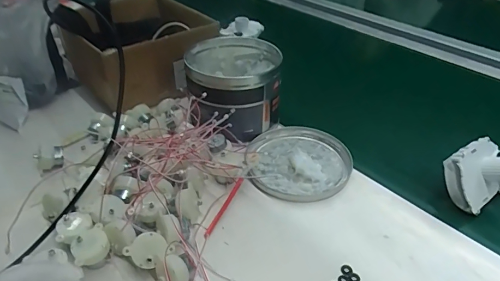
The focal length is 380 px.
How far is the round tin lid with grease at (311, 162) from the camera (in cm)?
48.6
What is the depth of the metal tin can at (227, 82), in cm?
53.6
